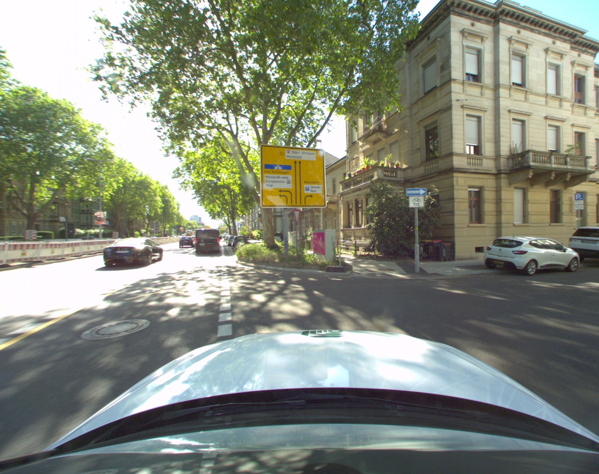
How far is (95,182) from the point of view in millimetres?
40770

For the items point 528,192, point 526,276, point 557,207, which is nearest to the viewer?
point 526,276

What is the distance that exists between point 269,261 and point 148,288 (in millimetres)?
5650

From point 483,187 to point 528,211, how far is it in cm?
335

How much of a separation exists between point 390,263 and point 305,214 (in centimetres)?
2501

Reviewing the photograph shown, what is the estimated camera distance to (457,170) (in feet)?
41.9

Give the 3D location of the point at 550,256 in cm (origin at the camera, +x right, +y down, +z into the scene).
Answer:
(994, 78, 925)

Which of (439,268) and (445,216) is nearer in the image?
(439,268)

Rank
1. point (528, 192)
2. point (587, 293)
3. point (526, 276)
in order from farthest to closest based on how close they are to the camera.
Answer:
point (528, 192) → point (526, 276) → point (587, 293)

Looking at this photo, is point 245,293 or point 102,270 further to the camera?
point 102,270

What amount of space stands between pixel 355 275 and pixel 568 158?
14.4 m

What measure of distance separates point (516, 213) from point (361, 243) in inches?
360

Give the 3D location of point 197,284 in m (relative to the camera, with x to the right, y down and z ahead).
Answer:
(-3.17, 1.46, 8.20)

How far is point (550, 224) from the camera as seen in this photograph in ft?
46.1

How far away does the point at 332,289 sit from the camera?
6.92 metres

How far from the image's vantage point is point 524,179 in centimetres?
1262

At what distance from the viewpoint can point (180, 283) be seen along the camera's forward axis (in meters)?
8.26

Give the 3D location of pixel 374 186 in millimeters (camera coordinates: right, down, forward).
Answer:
(4127, -2737, 13473)

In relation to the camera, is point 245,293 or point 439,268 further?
point 439,268

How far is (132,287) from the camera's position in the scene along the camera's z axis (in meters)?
7.89

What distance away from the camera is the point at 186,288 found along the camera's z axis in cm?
751

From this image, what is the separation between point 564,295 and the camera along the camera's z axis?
584cm

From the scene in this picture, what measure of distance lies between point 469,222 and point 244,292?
12.5 m
